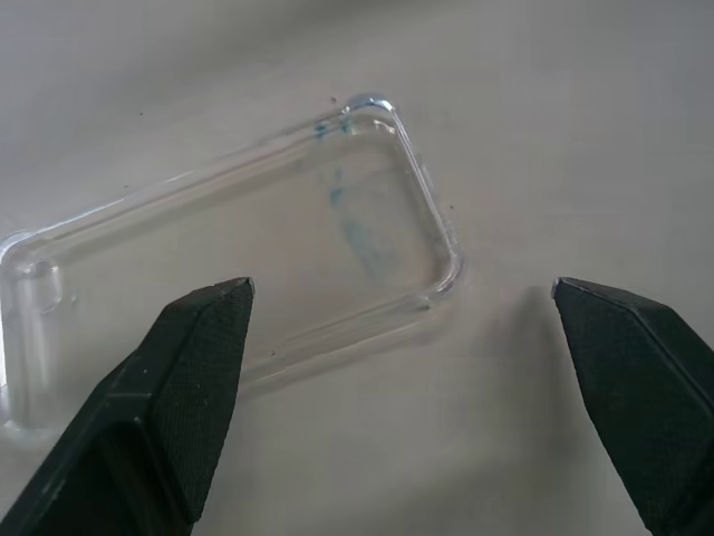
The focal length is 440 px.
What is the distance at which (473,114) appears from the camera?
0.118m

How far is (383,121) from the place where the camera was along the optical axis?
0.121 m

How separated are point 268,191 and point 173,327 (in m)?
0.059

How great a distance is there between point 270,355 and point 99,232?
0.201ft

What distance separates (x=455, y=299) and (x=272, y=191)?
0.056 meters

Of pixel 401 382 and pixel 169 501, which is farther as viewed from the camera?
pixel 401 382

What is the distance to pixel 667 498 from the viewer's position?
0.208 feet

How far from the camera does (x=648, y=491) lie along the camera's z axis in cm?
6.7

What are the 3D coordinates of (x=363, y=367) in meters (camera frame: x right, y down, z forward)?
(0.002, 0.023, 0.104)

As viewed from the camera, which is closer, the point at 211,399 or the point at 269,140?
the point at 211,399

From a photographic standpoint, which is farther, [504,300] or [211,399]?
[504,300]

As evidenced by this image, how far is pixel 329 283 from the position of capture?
111 mm

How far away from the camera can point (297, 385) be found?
10.4 cm

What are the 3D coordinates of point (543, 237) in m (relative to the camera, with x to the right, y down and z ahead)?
(0.046, -0.008, 0.108)

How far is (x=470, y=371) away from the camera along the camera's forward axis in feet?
0.334

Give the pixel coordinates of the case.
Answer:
[223,258]

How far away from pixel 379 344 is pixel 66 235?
0.304 ft

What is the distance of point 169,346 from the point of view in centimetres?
6.6
